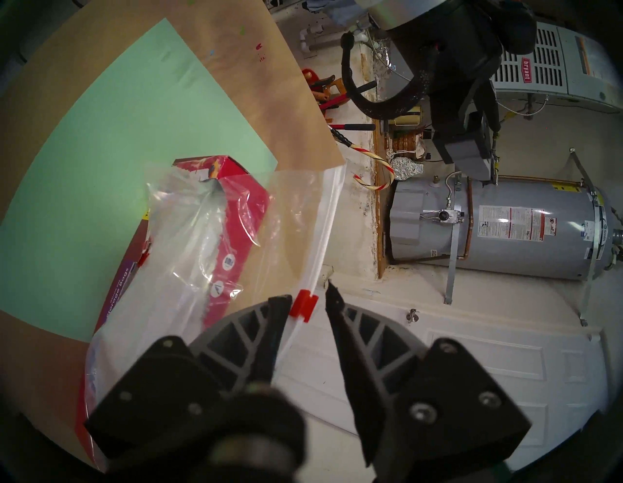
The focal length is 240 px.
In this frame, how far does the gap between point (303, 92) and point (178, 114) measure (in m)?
0.225

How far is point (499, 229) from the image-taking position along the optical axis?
4.091 ft

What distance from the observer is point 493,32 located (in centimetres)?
12.6

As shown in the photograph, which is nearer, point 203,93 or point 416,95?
point 416,95

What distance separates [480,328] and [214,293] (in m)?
1.525

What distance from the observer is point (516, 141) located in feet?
4.736

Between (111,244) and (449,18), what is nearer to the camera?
(449,18)

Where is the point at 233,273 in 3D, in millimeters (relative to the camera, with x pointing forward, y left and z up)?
(195, 63, -32)

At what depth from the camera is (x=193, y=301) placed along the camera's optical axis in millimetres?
166

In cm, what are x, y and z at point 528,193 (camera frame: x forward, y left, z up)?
(119.0, -129.4, 24.5)

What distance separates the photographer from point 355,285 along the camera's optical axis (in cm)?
168.4

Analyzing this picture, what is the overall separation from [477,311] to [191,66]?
5.435 feet

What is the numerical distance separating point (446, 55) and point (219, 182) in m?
0.190

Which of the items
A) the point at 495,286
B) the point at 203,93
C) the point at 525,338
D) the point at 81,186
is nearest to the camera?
the point at 81,186

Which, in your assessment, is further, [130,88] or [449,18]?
[130,88]

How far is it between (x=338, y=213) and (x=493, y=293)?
1132 mm

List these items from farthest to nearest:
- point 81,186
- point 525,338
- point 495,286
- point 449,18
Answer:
point 495,286, point 525,338, point 81,186, point 449,18

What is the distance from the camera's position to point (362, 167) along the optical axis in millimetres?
1354

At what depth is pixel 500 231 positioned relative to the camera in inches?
48.92

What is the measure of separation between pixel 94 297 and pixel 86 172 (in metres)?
0.099

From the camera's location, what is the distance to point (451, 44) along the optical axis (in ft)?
0.453

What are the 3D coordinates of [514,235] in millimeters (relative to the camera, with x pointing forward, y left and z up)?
(1208, -1189, -2)

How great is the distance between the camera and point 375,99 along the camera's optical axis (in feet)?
4.081
